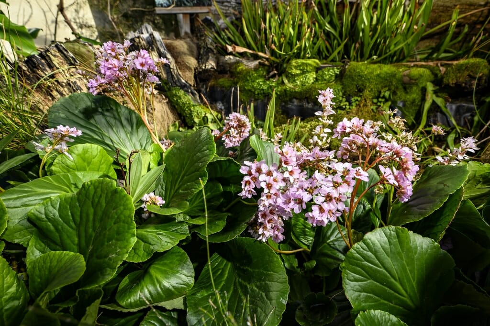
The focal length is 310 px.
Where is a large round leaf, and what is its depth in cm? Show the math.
Position in the image: (89, 227)
Edges: (39, 204), (131, 246)
Apparent size = sqrt((131 - 39)^2 + (246 - 204)^2) = 101 px
Actual size ≈ 14.2 cm
Distance = focal length * actual size / apparent size = 310 * 14.2 / 101 = 43.6 cm
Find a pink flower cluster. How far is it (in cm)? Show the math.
Position in the image: (324, 174)
Edges: (243, 197), (405, 146)
Apparent size = sqrt((405 - 243)^2 + (197 - 146)^2) = 170 px
Actual size ≈ 23.3 cm
Distance = focal length * actual size / apparent size = 310 * 23.3 / 170 = 42.5 cm
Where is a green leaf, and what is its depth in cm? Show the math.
Position in the image: (397, 274)
Edges: (340, 266), (451, 282)
Apparent size = sqrt((451 - 340)^2 + (282 - 266)^2) = 112 px
Actual size ≈ 15.4 cm
Distance = focal length * actual size / apparent size = 310 * 15.4 / 112 = 42.6 cm
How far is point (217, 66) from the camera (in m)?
1.216
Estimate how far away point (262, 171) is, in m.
0.427
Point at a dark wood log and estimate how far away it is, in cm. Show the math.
Position in the image: (161, 51)
Edges: (139, 28), (199, 102)
Apparent size = sqrt((199 - 139)^2 + (102 - 28)^2) = 95 px
Actual size ≈ 33.7 cm
Distance = focal length * actual size / apparent size = 310 * 33.7 / 95 = 110.0 cm
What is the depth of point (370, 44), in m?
1.047
